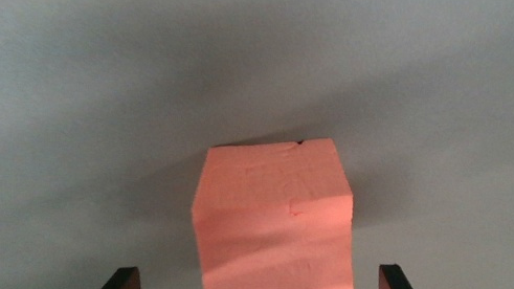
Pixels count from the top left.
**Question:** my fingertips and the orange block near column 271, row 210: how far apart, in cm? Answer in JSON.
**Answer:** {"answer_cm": 2.8}

